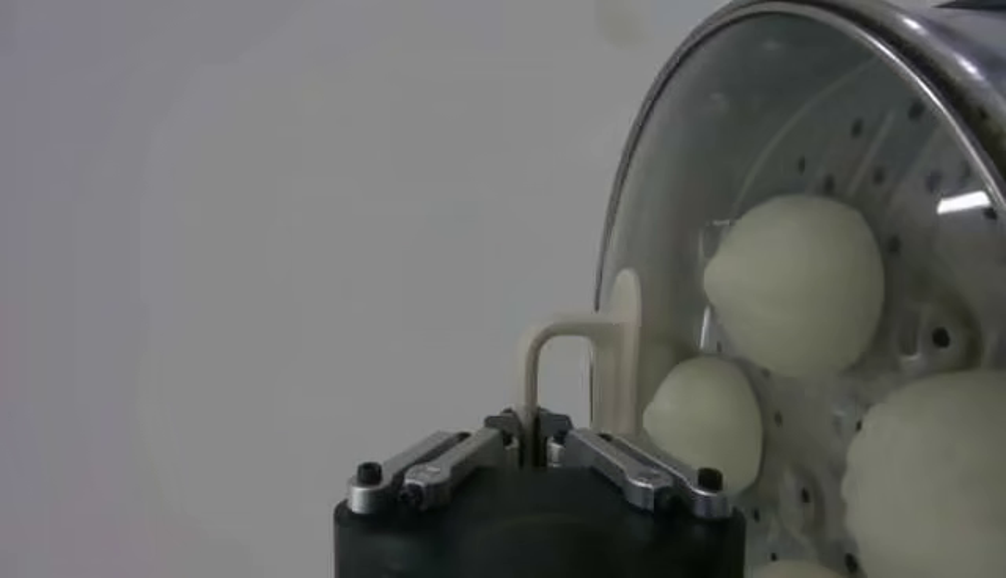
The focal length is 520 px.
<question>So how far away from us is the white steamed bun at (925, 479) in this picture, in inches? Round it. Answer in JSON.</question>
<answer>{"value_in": 5}</answer>
